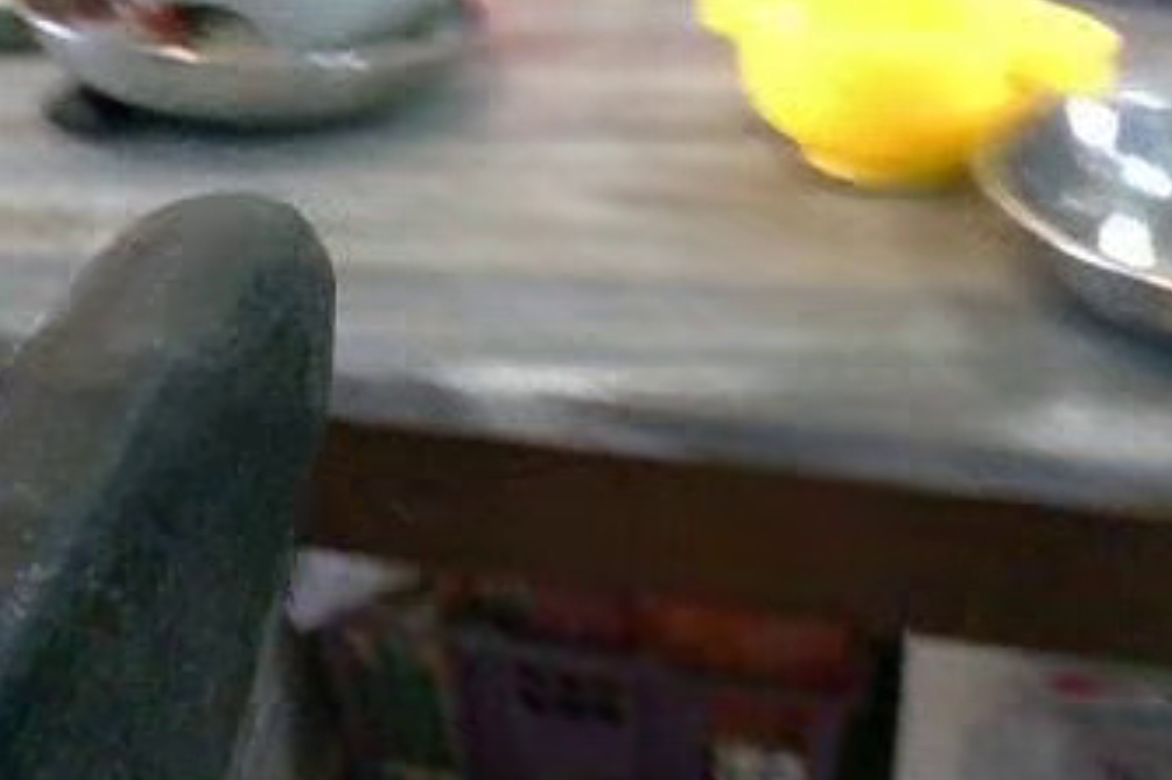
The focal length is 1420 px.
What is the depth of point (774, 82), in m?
0.47
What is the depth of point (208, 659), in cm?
7.7
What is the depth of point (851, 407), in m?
0.36
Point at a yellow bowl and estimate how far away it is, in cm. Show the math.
Position in the image: (890, 75)
Edge pixels: (743, 75), (1114, 75)
Apparent span = 1114 - 743 = 371 px
Actual span ~ 12.0 cm
Depth = focal length * actual span / apparent span = 1420 * 12.0 / 371 = 45.9 cm
